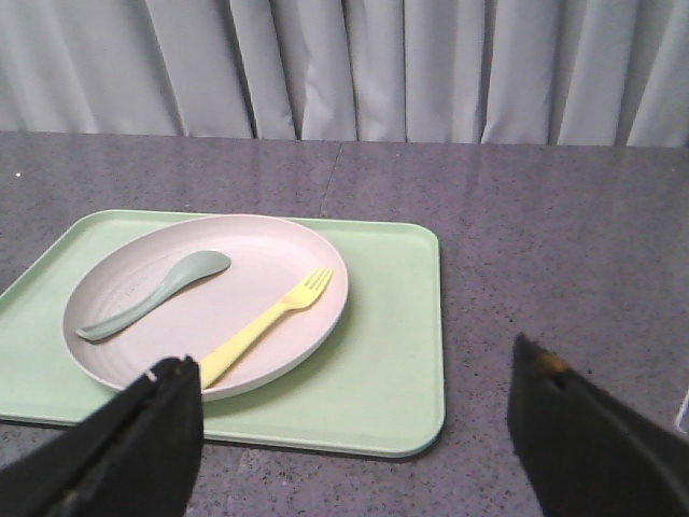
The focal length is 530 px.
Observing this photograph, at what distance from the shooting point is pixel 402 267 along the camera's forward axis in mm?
491

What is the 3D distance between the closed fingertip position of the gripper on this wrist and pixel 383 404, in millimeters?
259

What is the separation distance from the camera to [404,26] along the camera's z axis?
25.79 inches

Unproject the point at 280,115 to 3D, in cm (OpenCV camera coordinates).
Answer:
(-8.5, -18.2, 74.4)

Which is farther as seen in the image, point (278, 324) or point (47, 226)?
point (47, 226)

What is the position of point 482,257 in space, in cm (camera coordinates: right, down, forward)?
(13.5, 1.1, 50.5)

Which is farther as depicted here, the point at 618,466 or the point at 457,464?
the point at 457,464

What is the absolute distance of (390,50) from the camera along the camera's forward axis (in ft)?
2.197

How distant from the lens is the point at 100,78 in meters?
0.749

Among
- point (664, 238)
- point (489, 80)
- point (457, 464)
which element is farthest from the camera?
point (489, 80)

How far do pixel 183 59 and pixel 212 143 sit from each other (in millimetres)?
114

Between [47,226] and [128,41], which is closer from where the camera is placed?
[47,226]

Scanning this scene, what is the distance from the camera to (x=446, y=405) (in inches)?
14.31

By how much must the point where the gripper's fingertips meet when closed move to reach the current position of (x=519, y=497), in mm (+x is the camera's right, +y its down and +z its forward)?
(100, 113, 194)

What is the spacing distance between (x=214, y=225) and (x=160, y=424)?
1.426 ft

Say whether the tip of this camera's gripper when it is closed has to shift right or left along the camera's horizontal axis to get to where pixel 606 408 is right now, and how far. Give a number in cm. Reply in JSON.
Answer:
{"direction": "right", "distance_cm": 3.9}

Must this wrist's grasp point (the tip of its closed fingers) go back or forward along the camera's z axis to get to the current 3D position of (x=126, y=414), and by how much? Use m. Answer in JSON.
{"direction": "back", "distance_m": 0.029}

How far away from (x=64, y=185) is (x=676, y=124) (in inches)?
30.07

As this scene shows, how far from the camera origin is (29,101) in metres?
0.787

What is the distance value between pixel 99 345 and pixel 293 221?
0.221m

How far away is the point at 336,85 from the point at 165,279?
375 millimetres

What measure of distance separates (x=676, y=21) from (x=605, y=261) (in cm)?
32.0

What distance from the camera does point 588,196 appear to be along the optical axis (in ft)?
1.955

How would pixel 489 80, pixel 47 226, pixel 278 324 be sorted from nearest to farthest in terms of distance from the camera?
pixel 278 324 → pixel 47 226 → pixel 489 80

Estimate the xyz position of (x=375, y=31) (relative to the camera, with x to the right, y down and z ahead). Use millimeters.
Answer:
(42, -265, 659)

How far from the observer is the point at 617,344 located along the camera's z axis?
408mm

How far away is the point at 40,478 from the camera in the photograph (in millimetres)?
70
